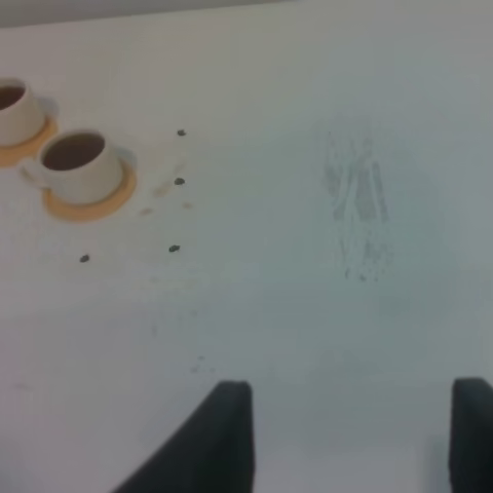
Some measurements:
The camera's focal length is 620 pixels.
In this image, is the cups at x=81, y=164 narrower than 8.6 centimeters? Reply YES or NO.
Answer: YES
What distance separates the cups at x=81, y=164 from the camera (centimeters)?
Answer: 50.5 centimeters
